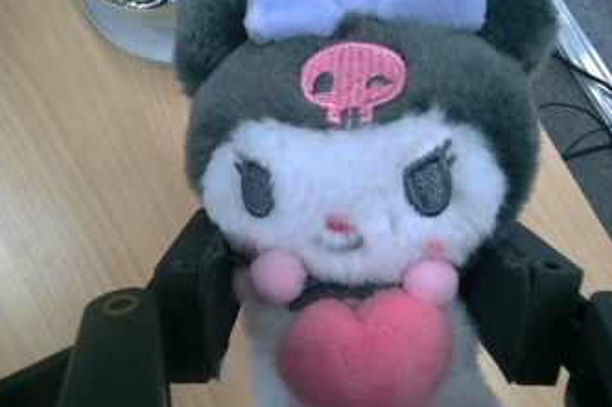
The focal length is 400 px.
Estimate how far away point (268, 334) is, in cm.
8.0
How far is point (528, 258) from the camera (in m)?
0.072
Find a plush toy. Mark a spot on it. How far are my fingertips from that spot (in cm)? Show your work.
Where the fingertips would meet: pixel (342, 227), depth ≈ 11.2 cm
Plush toy: pixel (362, 133), depth ≈ 7.0 cm
Forward = object depth − fingertip depth = 7.0 − 11.2 = -4.2 cm
Right of the fingertips ≈ 0.0 cm
Down from the fingertips ≈ -1.9 cm
Total distance = √(forward² + right² + down²) = √((-4.2)² + 0.0² + (-1.9)²) = 4.6 cm
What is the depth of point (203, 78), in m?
0.077
